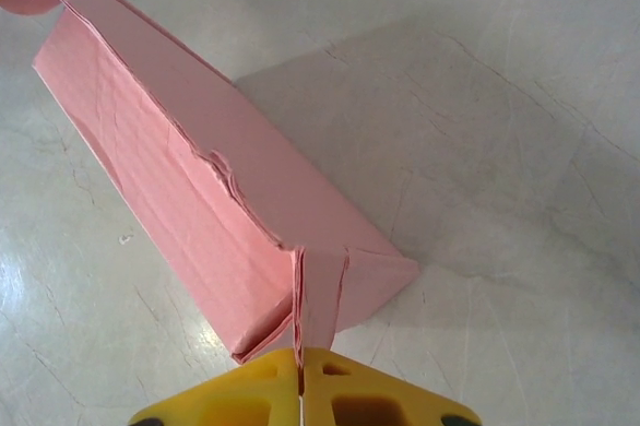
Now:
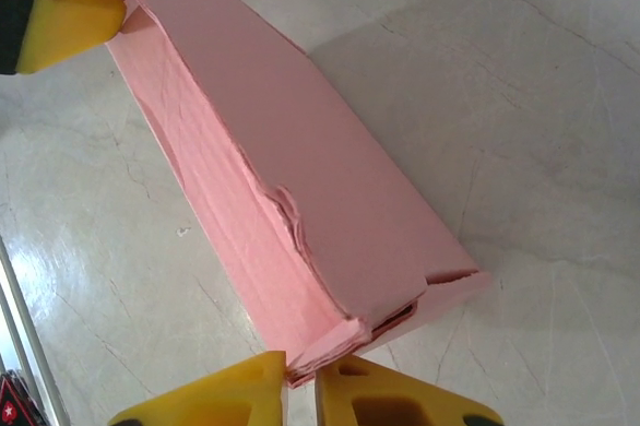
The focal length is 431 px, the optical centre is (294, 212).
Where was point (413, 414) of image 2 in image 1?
on the gripper
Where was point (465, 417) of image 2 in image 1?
on the gripper
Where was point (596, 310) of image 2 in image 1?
[506, 324]
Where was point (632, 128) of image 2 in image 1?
[539, 157]
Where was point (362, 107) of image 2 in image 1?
[304, 126]
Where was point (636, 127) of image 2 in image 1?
[542, 157]
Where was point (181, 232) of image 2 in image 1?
[123, 239]
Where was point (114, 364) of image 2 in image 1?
[43, 374]
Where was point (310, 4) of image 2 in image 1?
[262, 27]
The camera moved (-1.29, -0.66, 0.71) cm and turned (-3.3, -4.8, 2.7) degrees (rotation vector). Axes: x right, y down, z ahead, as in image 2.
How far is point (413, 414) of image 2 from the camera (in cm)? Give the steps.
Match in image 1: it moves with the camera, so can't triangulate
Depth ≈ 7.1 cm
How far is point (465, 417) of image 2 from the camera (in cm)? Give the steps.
Match in image 1: it moves with the camera, so can't triangulate
Depth ≈ 6.2 cm
